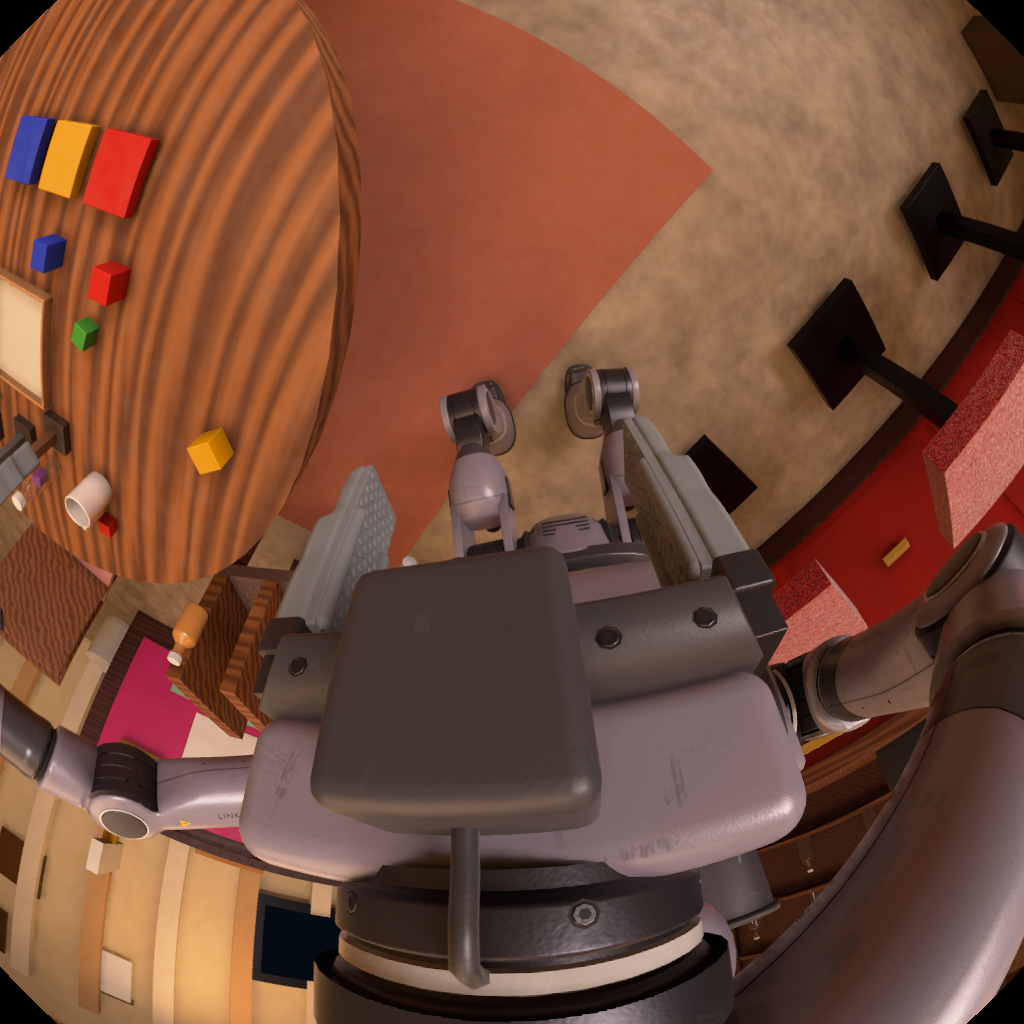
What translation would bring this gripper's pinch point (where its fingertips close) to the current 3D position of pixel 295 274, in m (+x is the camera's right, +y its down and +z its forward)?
(-0.230, -0.241, 0.195)

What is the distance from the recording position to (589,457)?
143.2cm

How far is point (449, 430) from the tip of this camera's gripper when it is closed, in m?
0.716

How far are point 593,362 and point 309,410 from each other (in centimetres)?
96.8

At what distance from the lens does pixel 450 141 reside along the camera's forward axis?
2.523 ft

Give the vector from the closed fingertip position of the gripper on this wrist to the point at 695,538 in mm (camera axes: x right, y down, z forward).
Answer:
(49, 22, -64)

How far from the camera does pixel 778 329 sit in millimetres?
1115

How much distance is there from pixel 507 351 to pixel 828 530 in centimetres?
156.0

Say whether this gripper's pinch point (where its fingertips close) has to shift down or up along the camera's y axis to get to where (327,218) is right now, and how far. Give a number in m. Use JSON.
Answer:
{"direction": "up", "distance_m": 0.285}

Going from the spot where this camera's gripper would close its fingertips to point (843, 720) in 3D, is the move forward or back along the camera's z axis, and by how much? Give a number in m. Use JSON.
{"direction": "forward", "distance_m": 0.102}

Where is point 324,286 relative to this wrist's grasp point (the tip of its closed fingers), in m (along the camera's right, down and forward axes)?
(-0.197, -0.226, 0.208)

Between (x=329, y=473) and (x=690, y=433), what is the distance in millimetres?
1325

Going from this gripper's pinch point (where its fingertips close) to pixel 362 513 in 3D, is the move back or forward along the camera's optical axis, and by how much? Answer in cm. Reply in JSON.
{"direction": "back", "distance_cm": 2.7}

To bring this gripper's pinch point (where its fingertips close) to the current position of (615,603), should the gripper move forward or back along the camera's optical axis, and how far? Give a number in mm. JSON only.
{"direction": "back", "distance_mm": 85}

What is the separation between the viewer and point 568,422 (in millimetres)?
1196

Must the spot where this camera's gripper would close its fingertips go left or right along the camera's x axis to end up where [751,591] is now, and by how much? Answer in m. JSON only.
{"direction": "right", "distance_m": 0.056}

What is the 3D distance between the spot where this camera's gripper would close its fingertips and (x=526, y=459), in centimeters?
128.4

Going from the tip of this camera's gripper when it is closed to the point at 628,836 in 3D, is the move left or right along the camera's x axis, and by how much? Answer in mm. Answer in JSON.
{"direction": "right", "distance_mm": 19}

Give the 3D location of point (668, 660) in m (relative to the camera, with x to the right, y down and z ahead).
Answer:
(0.026, 0.024, 0.061)

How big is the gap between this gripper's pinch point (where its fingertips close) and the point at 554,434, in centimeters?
124.6
